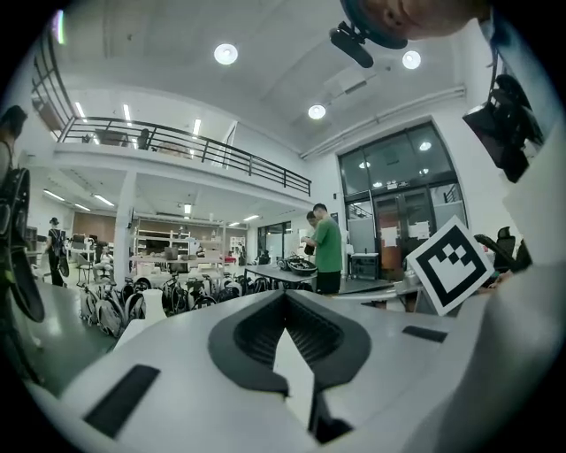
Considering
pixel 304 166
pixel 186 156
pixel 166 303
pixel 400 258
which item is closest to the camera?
pixel 166 303

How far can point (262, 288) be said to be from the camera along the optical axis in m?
2.470

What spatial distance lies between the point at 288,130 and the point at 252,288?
521.4 cm

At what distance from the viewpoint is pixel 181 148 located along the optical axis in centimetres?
238.9

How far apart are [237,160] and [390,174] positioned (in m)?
4.453

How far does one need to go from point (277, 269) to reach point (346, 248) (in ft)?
8.820

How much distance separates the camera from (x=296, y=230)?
526.1 cm

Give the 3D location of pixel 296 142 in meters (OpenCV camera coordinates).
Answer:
(0.548, -3.236, 4.667)

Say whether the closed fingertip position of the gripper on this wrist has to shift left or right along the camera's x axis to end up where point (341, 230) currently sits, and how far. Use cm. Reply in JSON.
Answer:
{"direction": "right", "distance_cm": 184.4}

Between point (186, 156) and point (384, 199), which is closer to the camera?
point (186, 156)

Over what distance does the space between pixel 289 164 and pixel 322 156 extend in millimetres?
1361

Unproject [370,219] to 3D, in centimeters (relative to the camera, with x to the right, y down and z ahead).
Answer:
(266.0, -19.2, 358.7)

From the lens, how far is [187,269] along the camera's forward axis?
108.97 inches

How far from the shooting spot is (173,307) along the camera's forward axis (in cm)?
132.0

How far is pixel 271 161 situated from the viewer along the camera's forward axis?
4093 mm

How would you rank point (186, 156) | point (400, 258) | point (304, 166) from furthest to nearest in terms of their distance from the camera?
point (304, 166) → point (400, 258) → point (186, 156)

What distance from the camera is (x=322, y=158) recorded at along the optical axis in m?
4.692

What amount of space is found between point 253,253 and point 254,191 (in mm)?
3886

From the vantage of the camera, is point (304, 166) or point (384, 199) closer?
point (384, 199)

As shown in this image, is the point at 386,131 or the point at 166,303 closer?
the point at 166,303

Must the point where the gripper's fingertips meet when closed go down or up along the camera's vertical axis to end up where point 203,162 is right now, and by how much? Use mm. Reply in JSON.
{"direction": "up", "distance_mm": 1544}

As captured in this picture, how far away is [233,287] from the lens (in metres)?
1.977

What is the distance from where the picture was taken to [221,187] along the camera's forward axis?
9.030 ft

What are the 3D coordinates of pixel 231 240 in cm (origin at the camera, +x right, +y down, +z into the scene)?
(-249.5, 68.2, 623.4)

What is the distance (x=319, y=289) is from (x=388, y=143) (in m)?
4.805

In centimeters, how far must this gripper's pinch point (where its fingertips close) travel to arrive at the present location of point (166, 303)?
227.7

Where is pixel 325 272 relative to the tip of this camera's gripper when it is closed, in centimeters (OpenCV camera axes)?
(46.9, 46.3, 130.7)
